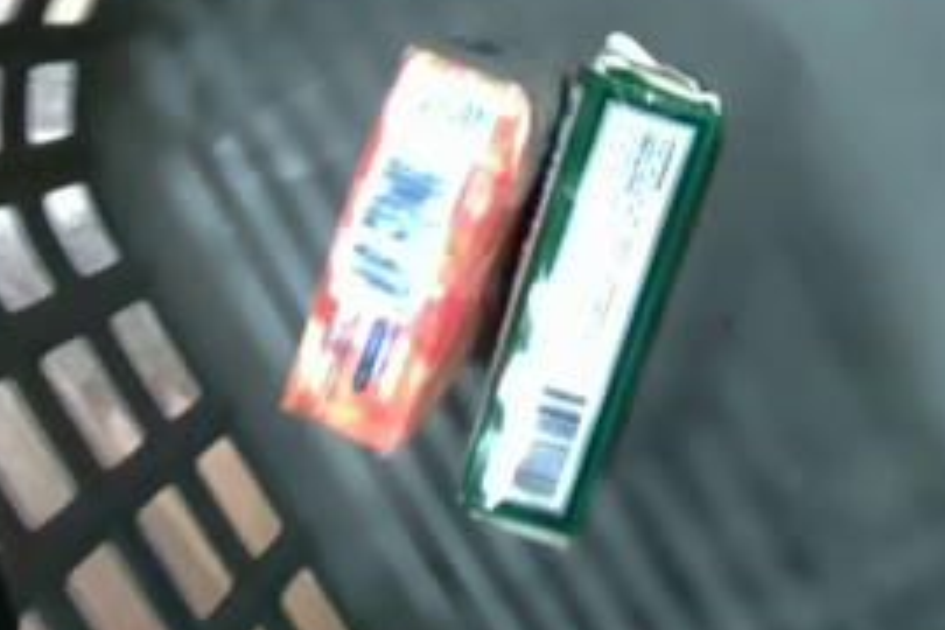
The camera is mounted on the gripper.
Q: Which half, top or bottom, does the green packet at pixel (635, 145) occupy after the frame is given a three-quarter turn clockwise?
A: Top.
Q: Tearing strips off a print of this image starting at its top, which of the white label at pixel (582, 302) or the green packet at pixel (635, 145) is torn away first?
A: The green packet.
